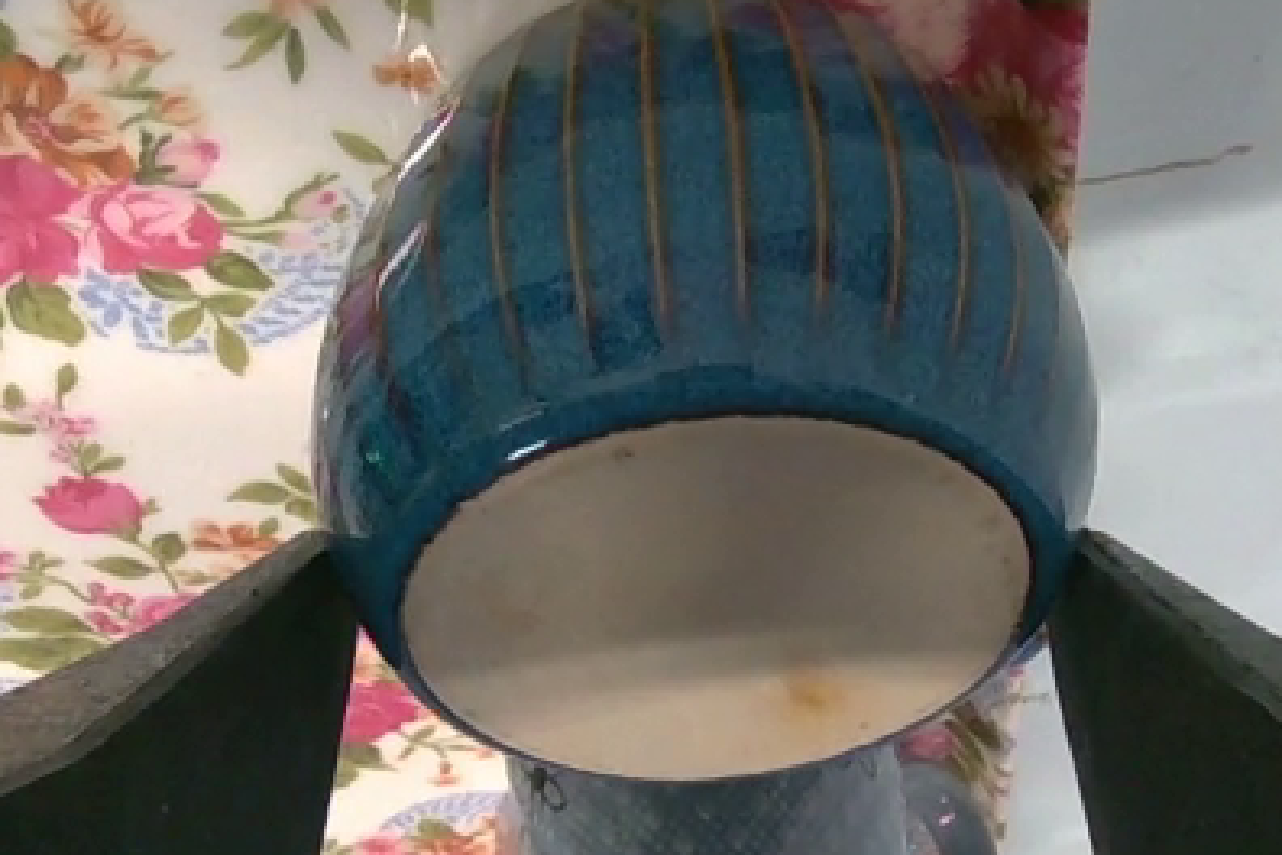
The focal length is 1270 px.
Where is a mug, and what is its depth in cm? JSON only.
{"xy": [704, 445], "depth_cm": 10.9}
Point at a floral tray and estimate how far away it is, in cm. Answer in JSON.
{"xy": [11, 212], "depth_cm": 15.9}
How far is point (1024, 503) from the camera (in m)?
0.118
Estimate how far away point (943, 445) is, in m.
0.111
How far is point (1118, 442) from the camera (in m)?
0.213
